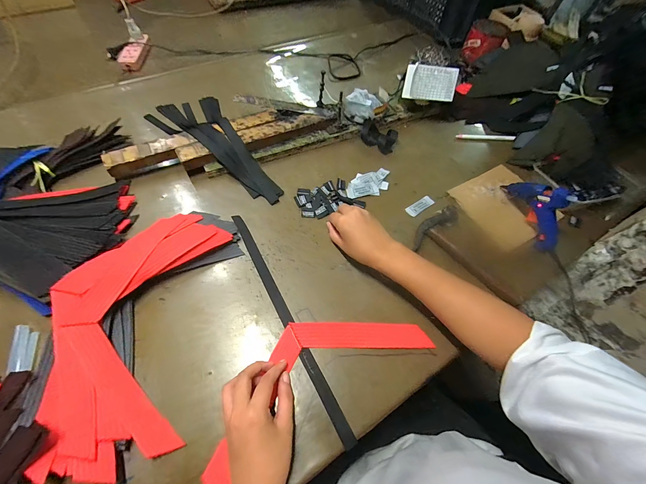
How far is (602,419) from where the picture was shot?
0.215 m

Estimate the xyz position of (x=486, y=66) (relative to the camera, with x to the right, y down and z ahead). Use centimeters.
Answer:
(43.6, -47.0, 74.4)

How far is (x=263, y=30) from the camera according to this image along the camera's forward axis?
1.031m

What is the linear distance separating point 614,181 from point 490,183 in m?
0.239

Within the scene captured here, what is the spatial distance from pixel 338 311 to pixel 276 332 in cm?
9.3

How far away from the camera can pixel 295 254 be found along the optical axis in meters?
0.454

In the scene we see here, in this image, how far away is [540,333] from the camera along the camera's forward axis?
0.994ft

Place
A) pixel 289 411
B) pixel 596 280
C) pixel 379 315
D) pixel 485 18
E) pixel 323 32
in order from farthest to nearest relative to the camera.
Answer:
pixel 323 32, pixel 485 18, pixel 596 280, pixel 379 315, pixel 289 411

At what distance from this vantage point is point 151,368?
35.1cm

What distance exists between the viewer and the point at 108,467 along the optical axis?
283 millimetres

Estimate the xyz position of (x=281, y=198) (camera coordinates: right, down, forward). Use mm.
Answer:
(-76, -79, 510)

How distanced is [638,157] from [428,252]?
729 millimetres

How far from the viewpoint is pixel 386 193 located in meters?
0.536

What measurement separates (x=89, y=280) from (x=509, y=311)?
0.520 m

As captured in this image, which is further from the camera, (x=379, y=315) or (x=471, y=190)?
(x=471, y=190)

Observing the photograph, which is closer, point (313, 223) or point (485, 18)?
point (313, 223)

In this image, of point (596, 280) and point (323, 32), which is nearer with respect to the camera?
point (596, 280)

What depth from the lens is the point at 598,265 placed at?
48.7cm

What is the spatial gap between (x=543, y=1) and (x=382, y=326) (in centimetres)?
133.6

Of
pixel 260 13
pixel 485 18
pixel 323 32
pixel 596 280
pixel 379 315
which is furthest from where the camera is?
pixel 323 32

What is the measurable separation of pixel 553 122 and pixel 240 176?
0.644 meters

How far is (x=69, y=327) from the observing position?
0.331 meters

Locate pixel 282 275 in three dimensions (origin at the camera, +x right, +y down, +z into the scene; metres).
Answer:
(-0.063, 0.052, 0.432)
